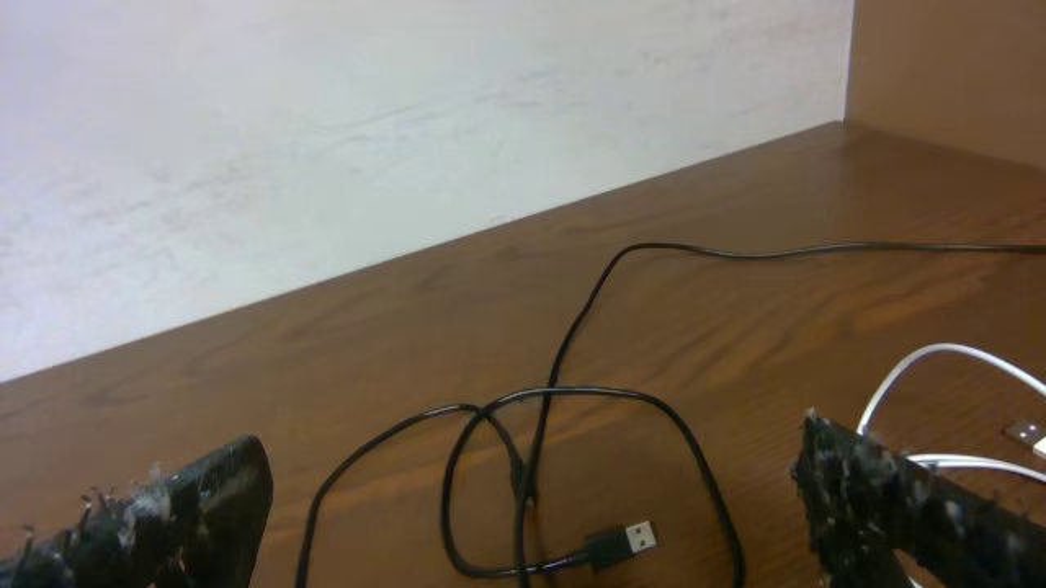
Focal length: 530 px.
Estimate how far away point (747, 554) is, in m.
0.244
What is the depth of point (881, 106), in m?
0.609
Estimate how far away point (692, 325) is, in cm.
39.4
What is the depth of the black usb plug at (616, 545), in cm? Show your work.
Actual size ≈ 3.3 cm
Endpoints: (587, 556), (652, 534)
Size in pixels = √((652 − 587)² + (556 − 534)²) = 69 px
Distance from the camera = focal length × actual size ÷ size in pixels = 530 × 3.3 ÷ 69 = 25.3 cm
